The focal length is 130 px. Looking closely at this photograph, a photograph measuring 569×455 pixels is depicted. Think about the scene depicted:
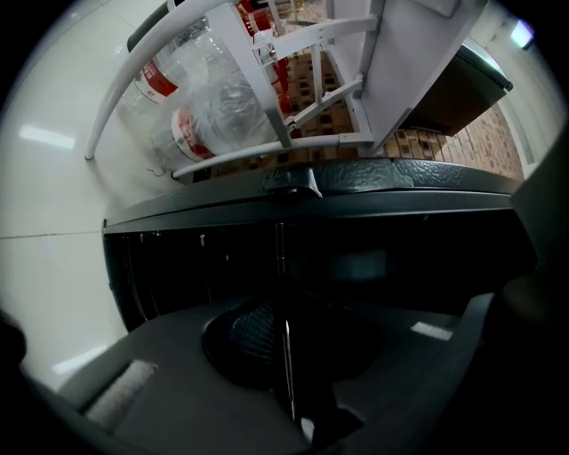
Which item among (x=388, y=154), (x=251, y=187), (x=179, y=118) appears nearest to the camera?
(x=251, y=187)

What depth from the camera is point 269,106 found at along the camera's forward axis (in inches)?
7.50

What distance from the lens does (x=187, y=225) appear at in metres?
0.101

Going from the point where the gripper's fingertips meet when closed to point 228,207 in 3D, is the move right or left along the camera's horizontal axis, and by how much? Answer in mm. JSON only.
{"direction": "left", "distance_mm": 45}

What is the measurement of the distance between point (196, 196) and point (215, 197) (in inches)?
0.74

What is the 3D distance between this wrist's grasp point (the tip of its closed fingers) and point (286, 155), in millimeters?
471

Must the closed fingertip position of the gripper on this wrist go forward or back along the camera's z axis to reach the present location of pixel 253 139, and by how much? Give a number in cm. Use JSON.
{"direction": "forward", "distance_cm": 22.8}

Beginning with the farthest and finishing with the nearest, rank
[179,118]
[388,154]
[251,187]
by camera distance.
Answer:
[388,154]
[179,118]
[251,187]

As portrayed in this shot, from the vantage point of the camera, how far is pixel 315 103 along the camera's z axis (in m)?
0.228

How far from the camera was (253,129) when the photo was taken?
1.023 feet

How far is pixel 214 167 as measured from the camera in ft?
1.748

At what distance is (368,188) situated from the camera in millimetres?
62

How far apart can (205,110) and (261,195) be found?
369mm

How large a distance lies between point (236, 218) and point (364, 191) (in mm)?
81

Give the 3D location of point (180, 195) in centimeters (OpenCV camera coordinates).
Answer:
(-8.2, -2.1, 8.7)

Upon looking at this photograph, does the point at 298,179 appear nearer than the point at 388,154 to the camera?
Yes

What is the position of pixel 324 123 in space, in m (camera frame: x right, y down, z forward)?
(0.146, -0.381, 0.433)

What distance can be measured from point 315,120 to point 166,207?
1.851ft

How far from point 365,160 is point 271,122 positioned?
25.1cm

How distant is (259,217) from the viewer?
9.1cm

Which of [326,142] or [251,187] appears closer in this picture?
[251,187]

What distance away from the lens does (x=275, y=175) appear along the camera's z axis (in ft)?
0.266

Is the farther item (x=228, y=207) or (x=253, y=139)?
(x=253, y=139)

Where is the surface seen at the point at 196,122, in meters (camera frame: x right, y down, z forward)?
(-0.237, -0.268, 0.263)

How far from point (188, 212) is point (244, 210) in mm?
51

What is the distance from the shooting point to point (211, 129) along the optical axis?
11.23 inches

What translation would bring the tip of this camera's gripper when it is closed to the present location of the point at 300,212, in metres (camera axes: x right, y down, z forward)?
(0.000, -0.060, -0.026)
